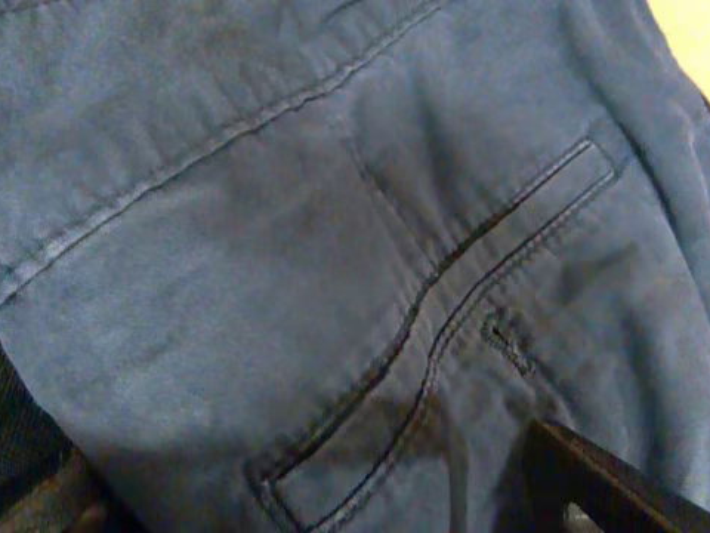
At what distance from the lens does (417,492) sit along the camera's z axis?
9.0 centimetres

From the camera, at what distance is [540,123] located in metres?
0.137

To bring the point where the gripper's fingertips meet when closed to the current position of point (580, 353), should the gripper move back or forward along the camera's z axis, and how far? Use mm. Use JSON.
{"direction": "forward", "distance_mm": 27}

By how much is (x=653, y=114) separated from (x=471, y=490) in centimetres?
12.3

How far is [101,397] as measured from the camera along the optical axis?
2.84 inches

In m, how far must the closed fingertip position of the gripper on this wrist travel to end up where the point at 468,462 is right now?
0.027

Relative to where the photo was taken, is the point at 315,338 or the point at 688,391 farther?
the point at 688,391

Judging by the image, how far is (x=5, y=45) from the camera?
78mm

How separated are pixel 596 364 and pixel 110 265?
0.375ft

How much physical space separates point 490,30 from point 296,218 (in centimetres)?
8.8

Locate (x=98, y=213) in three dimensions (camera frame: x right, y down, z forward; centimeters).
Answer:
(-4.1, -0.8, 7.4)

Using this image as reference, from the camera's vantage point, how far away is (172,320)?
7.6 cm

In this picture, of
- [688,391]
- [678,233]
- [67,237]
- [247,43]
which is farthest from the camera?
[678,233]

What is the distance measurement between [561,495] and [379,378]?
37 mm

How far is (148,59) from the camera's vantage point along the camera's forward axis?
0.286 ft

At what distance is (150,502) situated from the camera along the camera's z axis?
74 mm

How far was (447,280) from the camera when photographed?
0.113m

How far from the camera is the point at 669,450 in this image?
0.119 metres

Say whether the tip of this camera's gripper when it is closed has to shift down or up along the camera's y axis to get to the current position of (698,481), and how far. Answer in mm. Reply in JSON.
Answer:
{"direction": "down", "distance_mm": 18}

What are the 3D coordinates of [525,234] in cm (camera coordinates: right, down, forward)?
(4.4, -0.8, 12.6)

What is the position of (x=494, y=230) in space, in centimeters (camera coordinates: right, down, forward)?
(3.5, -0.9, 12.2)

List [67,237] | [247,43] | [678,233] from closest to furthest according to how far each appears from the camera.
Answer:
[67,237], [247,43], [678,233]

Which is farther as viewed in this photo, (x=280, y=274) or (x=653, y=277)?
(x=653, y=277)

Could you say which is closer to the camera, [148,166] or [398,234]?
[148,166]

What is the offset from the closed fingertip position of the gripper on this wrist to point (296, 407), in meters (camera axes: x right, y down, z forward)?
(-0.007, -0.010, -0.013)

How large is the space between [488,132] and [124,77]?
89mm
